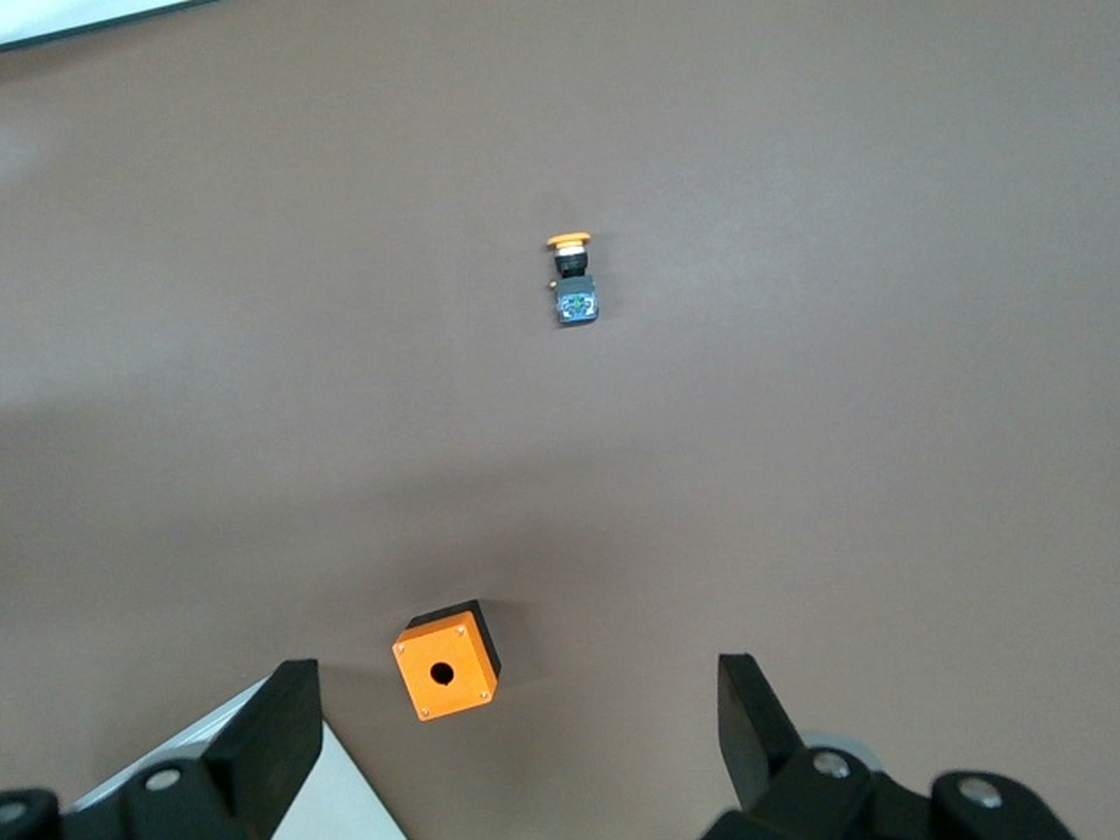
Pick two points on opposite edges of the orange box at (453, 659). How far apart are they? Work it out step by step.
True span ~ 8.5 cm
Endpoints: (403, 676), (493, 646)
Span in pixels = sqrt((493 - 403)**2 + (676 - 646)**2) = 95 px
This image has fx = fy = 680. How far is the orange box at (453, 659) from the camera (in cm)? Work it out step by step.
Distance = focal length * true span / span in pixels = 680 * 8.5 / 95 = 60.8 cm
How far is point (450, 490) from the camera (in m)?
0.652
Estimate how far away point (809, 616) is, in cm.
64.5
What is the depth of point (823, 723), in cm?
65.6
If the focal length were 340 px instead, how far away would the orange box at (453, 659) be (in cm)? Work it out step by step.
Distance = focal length * true span / span in pixels = 340 * 8.5 / 95 = 30.4 cm
